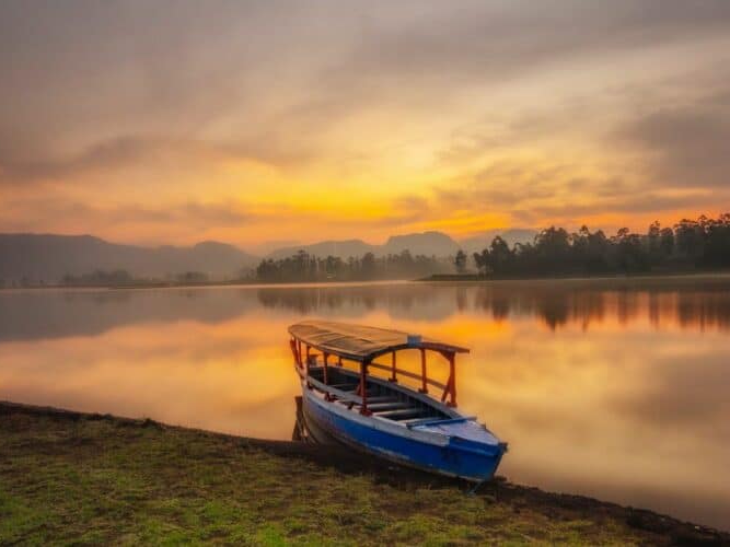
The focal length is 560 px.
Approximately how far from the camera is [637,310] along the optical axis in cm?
5754

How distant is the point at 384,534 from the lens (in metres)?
8.99

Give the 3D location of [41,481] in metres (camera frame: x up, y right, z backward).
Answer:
(-4.13, -6.41, -11.20)

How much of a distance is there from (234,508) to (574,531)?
589 centimetres

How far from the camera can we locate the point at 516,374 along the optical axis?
2679cm

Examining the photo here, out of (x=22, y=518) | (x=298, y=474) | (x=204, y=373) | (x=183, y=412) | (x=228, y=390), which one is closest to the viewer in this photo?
(x=22, y=518)

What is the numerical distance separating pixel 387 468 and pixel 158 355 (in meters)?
28.2

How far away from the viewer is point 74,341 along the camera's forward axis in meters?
46.3

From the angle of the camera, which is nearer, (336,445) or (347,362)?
(336,445)

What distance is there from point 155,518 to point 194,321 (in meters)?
57.2

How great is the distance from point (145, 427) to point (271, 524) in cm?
863

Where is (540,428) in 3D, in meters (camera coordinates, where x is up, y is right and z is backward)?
(-4.92, 5.55, -17.82)

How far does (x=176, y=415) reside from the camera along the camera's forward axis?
68.6ft

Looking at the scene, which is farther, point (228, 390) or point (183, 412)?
point (228, 390)

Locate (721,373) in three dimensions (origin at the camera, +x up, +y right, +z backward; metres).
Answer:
(-4.64, 16.47, -25.87)

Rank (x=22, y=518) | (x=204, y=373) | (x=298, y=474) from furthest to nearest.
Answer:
(x=204, y=373), (x=298, y=474), (x=22, y=518)

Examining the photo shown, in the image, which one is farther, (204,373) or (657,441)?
(204,373)

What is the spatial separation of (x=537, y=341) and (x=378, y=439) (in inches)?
1043

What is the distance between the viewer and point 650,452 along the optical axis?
15.4 m

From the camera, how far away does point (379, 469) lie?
13.2 m

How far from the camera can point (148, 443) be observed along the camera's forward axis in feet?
47.4

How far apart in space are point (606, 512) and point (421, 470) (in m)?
3.94

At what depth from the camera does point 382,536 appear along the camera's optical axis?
890 cm
